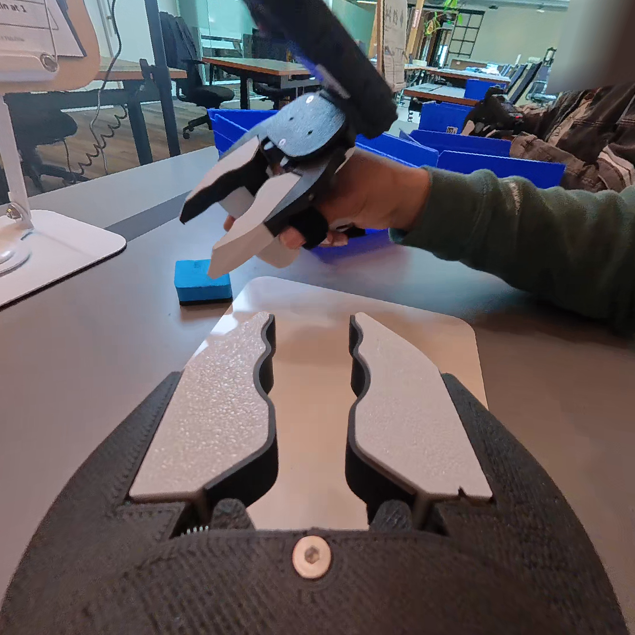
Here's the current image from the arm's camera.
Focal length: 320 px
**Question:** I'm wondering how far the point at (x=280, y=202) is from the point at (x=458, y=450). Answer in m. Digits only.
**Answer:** 0.191

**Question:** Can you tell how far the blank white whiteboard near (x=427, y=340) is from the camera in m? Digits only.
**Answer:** 0.295

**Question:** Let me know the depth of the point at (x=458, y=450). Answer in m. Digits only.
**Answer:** 0.070

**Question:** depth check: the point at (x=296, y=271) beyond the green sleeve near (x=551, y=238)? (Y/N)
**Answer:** Y.

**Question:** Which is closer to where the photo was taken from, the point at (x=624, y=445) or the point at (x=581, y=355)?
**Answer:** point at (x=624, y=445)

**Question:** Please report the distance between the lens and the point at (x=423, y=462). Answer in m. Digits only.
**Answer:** 0.067

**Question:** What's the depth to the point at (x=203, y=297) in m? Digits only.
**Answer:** 0.297

